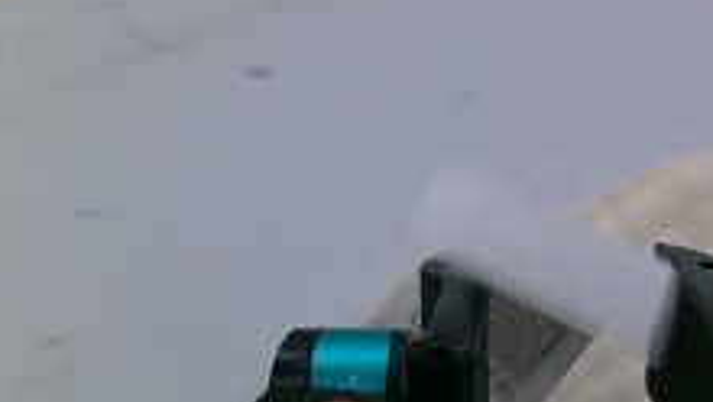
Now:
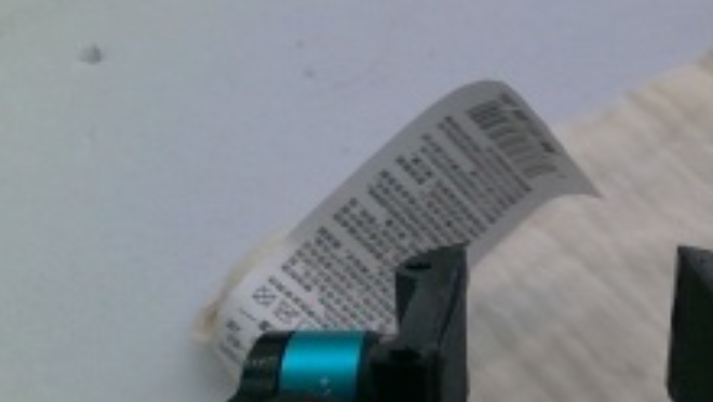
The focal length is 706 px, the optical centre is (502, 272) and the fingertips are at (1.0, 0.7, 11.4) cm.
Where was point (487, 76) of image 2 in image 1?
[642, 102]
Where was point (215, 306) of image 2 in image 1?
[376, 322]
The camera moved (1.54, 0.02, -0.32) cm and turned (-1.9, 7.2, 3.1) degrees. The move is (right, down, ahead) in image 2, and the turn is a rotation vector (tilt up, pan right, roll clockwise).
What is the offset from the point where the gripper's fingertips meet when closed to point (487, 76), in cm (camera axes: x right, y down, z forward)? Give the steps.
Match in image 1: (642, 102)
Lens distortion: small
Corrected for the turn = (642, 102) rotated by (1.9, -7.2, -3.1) degrees = (543, 75)
Disparity in x = 543 - 487 = 56 px
Pixels from centre = 543 - 502 = 41 px
Depth = (focal length * move right - pixels from centre * move ahead) / disparity = (706 * 1.54 - 41 * (-0.32)) / 56 = (1087.24 - (-13.12)) / 56 = 1100.36 / 56 = 19.6 cm
Right of the camera = (x - centre x) * depth / focal length = (487 - 502) * 19.6 / 706 = -0.4 cm
Down from the camera = (y - centre y) * depth / focal length = (76 - 272) * 19.6 / 706 = -5.4 cm
From the fingertips = (right, down, depth) - fingertips = (-0.4, -5.4, 19.6) - (1.0, 0.7, 11.4) = (-1.4, -6.1, 8.2) cm
Would closing now pinch that exact spot? no
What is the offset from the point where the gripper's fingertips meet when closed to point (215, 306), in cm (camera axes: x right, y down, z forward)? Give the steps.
Match in image 1: (376, 322)
Lens distortion: small
Corrected for the turn = (376, 322) rotated by (1.9, -7.2, -3.1) degrees = (285, 309)
Disparity in x = 285 - 215 = 70 px
Pixels from centre = 285 - 502 = -217 px
Depth = (focal length * move right - pixels from centre * move ahead) / disparity = (706 * 1.54 - (-217) * (-0.32)) / 70 = (1087.24 - 69.44) / 70 = 1017.8 / 70 = 14.5 cm
Right of the camera = (x - centre x) * depth / focal length = (215 - 502) * 14.5 / 706 = -5.9 cm
Down from the camera = (y - centre y) * depth / focal length = (306 - 272) * 14.5 / 706 = 0.7 cm
From the fingertips = (right, down, depth) - fingertips = (-5.9, 0.7, 14.5) - (1.0, 0.7, 11.4) = (-6.9, 0.0, 3.1) cm
Would closing now pinch that exact spot? no
